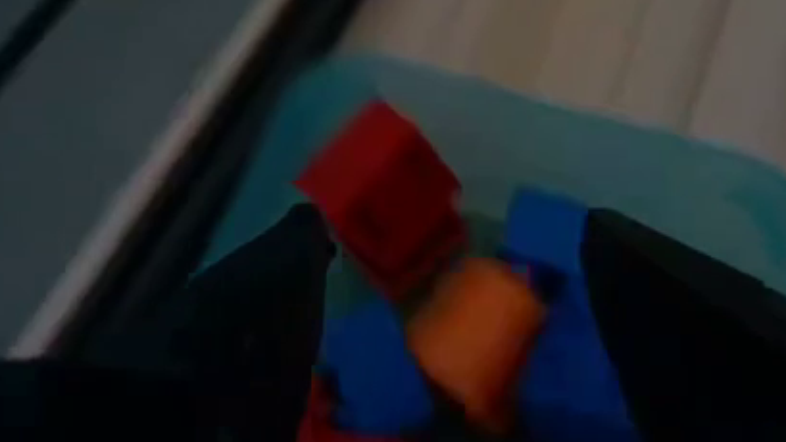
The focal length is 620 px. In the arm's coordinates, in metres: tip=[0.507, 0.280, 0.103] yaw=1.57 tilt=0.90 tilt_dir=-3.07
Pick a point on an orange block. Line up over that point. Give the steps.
Orange block: pixel (471, 329)
Where the gripper would land: (468, 322)
Offset right in the image: about 0.000 m
Offset up in the image: about -0.002 m
Image right, in the arm's axes = (cos(yaw), sin(yaw)) = (cos(1.57), sin(1.57)) = (0.001, 1.000)
Image up, in the arm's axes = (-sin(yaw), cos(yaw)) = (-1.000, 0.001)
Move = offset right * image right + offset up * image up = 0.000 * (0.001, 1.000) + (-0.002) * (-1.000, 0.001) = (0.002, 0.000) m
Target = tip + move = (0.507, 0.280) + (0.002, 0.000) = (0.509, 0.280) m
Length of the move = sqrt(0.002^2 + 0.000^2) = 0.002 m
Lined up before the move (within 0.02 m)? 0.002 < 0.02, so yes
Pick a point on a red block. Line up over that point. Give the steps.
Red block: pixel (381, 185)
Where the gripper would land: (468, 322)
Offset right in the image: about -0.019 m
Offset up in the image: about 0.026 m
Image right, in the arm's axes = (cos(yaw), sin(yaw)) = (cos(1.57), sin(1.57)) = (0.001, 1.000)
Image up, in the arm's axes = (-sin(yaw), cos(yaw)) = (-1.000, 0.001)
Move = offset right * image right + offset up * image up = -0.019 * (0.001, 1.000) + 0.026 * (-1.000, 0.001) = (-0.026, -0.019) m
Target = tip + move = (0.507, 0.280) + (-0.026, -0.019) = (0.481, 0.261) m
Length of the move = sqrt((-0.026)^2 + (-0.019)^2) = 0.032 m
Lined up before the move (within 0.02 m)? 0.032 >= 0.02, so no
